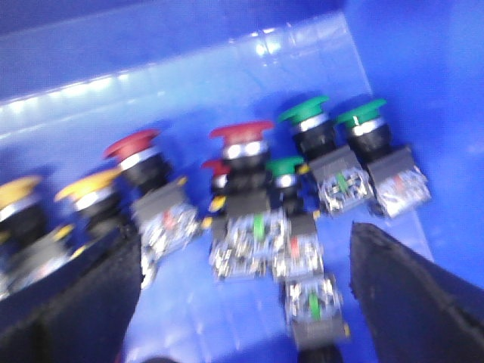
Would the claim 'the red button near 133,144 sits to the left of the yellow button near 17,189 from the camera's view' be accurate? no
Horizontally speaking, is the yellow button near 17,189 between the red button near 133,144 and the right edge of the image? no
